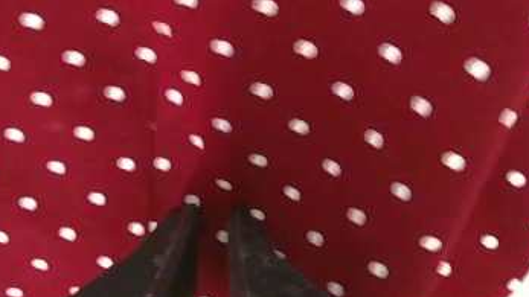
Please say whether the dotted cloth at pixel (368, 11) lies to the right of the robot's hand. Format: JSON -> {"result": true}
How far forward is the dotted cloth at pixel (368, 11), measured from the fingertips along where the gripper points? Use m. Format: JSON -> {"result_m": 0.014}
